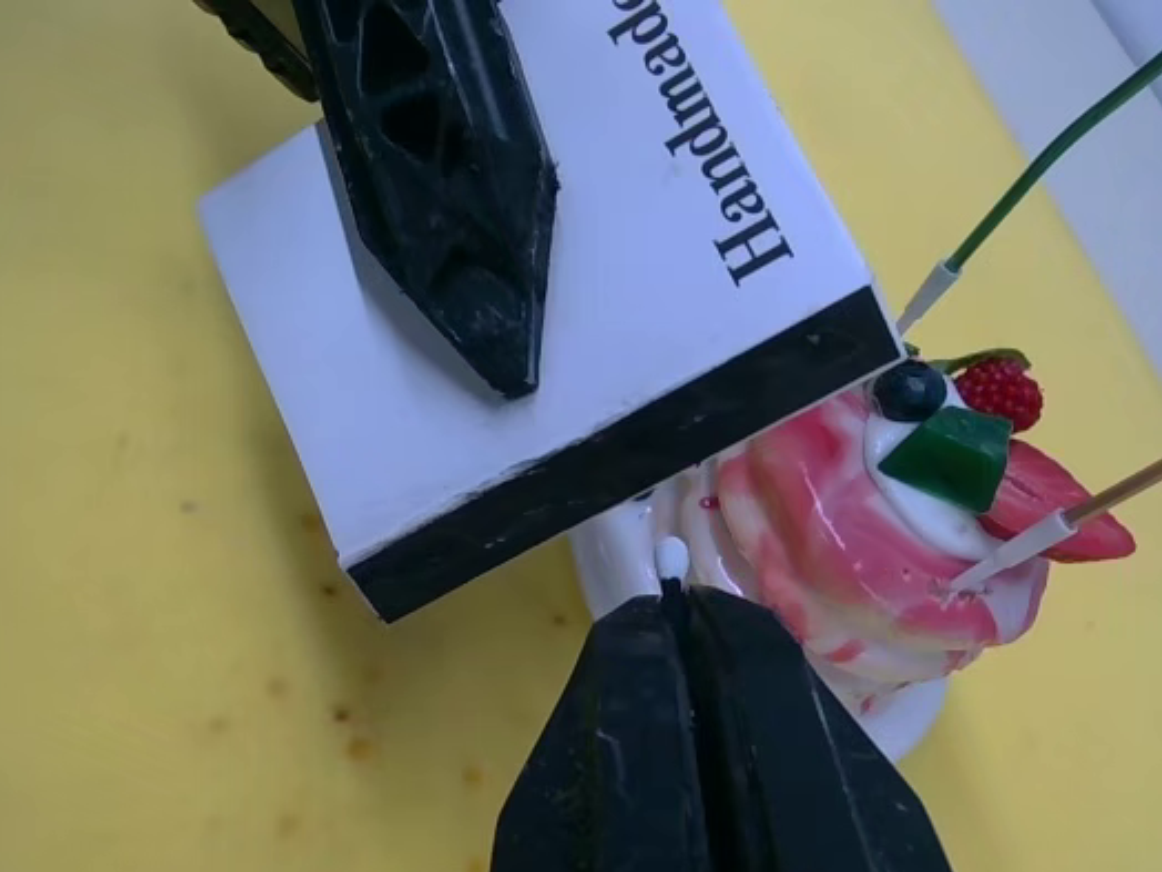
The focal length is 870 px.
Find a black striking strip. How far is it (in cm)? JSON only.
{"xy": [812, 360], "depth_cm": 11.4}
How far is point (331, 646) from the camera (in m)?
0.188
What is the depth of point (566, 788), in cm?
6.8
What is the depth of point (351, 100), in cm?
11.7
